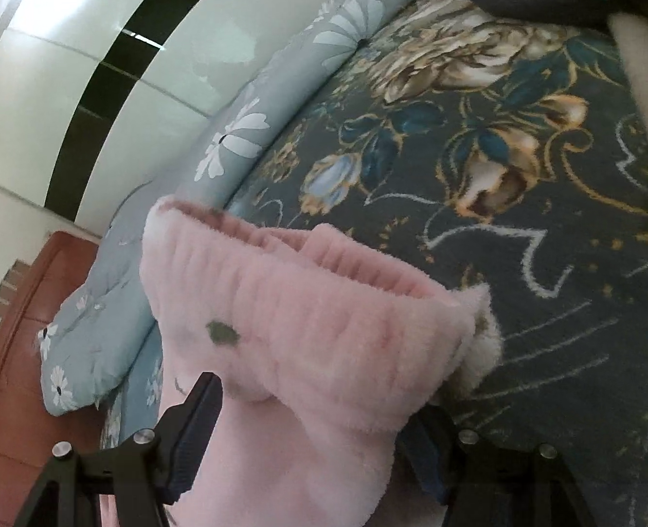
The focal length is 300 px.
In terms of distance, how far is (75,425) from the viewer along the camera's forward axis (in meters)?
0.687

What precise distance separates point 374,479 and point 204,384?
0.068m

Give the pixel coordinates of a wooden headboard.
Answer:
(11, 403)

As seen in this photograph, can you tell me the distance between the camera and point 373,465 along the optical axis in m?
0.077

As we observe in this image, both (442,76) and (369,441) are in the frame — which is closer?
(369,441)

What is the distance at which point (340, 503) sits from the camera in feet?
0.252

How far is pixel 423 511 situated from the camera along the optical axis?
0.077 metres

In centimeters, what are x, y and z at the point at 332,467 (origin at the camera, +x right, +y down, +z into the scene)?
(0.4, 6.6, 8.1)

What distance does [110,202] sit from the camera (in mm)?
1514

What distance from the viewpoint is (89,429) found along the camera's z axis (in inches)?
28.52

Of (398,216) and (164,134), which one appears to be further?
(164,134)

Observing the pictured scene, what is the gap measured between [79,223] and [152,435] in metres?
2.176

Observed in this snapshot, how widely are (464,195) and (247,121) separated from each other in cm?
37.8

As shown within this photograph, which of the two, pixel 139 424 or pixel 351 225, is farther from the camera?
pixel 139 424

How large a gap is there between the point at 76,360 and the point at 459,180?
104.6 centimetres

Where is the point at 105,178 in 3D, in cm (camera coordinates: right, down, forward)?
(-132.2, -57.7, 141.9)

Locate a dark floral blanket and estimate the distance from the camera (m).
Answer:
(521, 184), 0.110 m

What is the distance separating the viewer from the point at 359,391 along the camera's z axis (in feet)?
0.241

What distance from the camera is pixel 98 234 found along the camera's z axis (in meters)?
1.594
